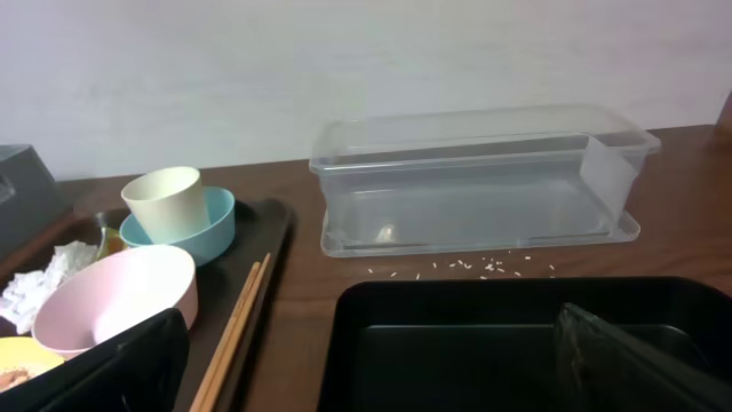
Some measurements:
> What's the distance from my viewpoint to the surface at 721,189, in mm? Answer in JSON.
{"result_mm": 434}
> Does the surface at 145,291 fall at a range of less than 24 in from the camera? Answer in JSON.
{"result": true}
